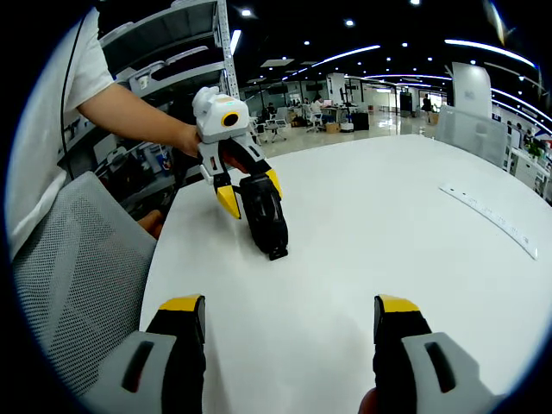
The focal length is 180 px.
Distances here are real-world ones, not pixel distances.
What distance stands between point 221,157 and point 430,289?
335mm

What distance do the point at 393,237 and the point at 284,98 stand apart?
6.087m

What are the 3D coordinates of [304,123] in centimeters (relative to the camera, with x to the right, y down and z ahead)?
(60.9, -262.9, 492.8)

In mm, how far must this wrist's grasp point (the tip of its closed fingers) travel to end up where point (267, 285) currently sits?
71

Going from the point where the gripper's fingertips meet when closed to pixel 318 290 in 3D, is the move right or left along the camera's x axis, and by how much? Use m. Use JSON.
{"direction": "right", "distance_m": 0.032}

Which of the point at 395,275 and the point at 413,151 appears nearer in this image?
the point at 395,275

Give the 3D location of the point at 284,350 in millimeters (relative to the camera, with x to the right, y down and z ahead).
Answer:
(0, 118, 126)

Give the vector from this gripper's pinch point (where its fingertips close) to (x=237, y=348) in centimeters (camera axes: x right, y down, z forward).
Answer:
(-4.6, 6.2, 0.5)

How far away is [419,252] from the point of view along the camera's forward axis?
18.3cm

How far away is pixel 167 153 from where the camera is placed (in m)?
0.895

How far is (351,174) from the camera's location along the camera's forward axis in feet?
1.304

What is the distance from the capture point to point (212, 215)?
1.119 feet

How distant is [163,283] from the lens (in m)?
0.205

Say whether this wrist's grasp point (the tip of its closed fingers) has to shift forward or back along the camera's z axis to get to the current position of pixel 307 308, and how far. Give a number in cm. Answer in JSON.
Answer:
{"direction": "forward", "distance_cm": 3.4}

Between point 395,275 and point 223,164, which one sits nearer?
point 395,275

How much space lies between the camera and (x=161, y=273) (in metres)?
0.220

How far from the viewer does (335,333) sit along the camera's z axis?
13.2 centimetres

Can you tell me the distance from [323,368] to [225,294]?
130mm

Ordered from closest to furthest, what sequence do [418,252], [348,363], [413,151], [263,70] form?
[348,363], [418,252], [413,151], [263,70]

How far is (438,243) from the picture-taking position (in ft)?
0.601

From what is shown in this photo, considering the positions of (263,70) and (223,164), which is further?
(263,70)

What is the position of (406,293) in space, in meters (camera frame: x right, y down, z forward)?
(0.126, 0.083, 0.145)

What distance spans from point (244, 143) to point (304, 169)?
22.0 cm

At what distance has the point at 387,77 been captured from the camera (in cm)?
421.1

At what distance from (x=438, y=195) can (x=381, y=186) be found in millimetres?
130

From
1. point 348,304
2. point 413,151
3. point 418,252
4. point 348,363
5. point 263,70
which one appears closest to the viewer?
point 348,363

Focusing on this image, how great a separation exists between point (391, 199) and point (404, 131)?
462.6 centimetres
